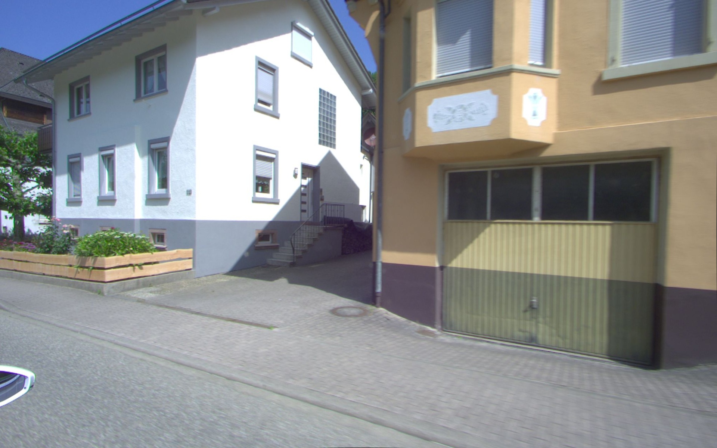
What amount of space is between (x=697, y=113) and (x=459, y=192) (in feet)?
10.6

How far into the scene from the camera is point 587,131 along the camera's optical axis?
209 inches

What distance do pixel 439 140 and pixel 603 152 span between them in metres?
2.32

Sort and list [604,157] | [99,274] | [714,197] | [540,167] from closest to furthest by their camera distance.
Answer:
[714,197], [604,157], [540,167], [99,274]

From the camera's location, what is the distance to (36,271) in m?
10.9

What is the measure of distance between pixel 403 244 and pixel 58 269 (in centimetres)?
938

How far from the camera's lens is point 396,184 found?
22.7 feet

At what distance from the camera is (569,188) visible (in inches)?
223

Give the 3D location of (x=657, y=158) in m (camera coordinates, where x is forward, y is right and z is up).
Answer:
(5.09, 4.15, 0.96)

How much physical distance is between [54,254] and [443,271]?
1034 cm

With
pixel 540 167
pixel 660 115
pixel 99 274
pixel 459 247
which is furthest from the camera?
pixel 99 274

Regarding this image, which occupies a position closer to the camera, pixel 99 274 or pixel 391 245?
pixel 391 245

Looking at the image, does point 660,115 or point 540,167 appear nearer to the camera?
point 660,115

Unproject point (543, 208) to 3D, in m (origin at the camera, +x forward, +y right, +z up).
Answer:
(5.90, 2.96, 0.34)

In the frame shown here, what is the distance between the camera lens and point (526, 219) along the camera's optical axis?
6.00m

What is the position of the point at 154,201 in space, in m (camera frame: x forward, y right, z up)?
(11.63, -6.47, 0.90)

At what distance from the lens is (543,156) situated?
561cm

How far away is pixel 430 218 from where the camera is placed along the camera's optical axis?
21.6 feet

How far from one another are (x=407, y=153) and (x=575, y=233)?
3.00 metres

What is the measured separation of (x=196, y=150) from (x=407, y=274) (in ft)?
24.0

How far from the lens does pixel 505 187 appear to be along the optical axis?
20.3ft

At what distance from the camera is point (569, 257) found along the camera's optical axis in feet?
18.7
